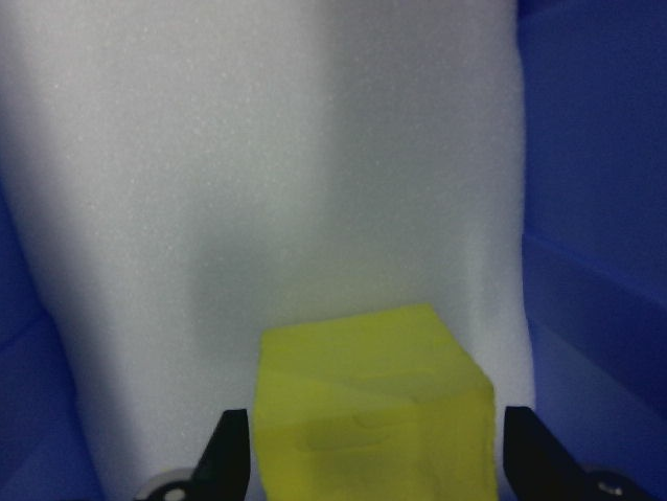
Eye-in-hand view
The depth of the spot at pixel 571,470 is 4.3 inches.
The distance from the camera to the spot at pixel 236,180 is 6.4 inches.
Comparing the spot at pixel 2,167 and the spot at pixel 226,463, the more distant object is the spot at pixel 2,167.
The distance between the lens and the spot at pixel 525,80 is 6.3 inches.
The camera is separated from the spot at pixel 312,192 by 6.5 inches.
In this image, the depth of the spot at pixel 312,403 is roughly 5.2 inches.
